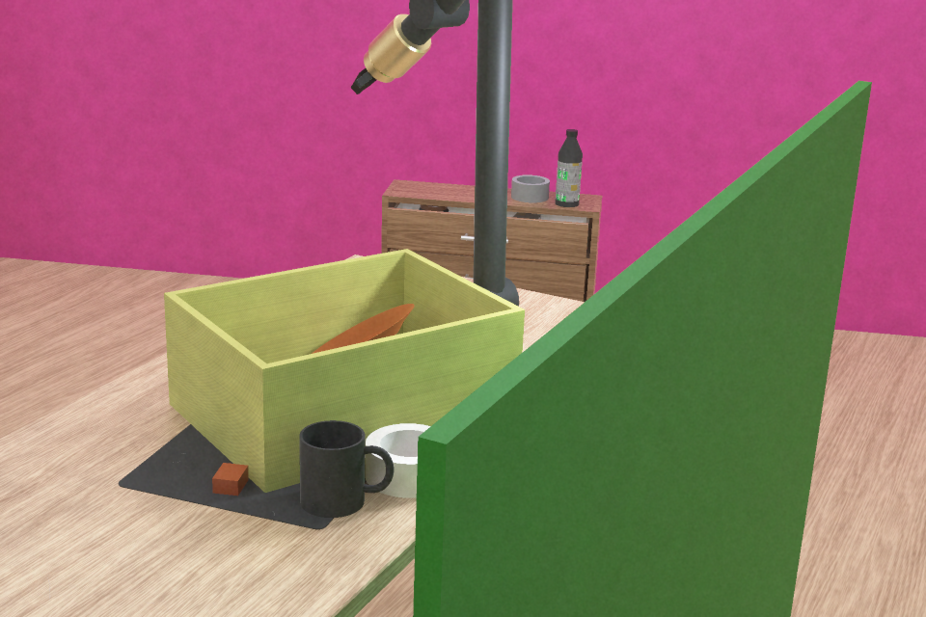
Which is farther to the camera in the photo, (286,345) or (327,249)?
(327,249)

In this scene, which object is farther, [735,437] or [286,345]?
[286,345]

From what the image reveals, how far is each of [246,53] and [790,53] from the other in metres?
1.797

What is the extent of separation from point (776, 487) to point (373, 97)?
2749mm

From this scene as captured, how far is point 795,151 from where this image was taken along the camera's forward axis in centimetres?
156.3

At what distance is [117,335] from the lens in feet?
13.570

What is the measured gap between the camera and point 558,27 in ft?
13.751

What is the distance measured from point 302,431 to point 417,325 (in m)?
0.455

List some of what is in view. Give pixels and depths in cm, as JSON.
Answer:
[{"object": "mug", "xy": [337, 469], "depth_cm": 154.8}]

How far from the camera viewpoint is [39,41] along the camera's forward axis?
4.466 meters

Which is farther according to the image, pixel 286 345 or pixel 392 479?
pixel 286 345

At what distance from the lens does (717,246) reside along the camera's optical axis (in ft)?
4.294

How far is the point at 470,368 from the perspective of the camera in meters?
1.755

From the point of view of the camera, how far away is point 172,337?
1.792 meters

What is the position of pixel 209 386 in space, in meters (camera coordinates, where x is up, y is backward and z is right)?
(-0.103, -1.709, -0.335)

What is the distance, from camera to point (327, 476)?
5.086ft

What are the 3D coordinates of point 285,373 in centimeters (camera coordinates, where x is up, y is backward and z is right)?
(-8.0, -158.1, -21.8)

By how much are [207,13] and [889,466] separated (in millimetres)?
2606
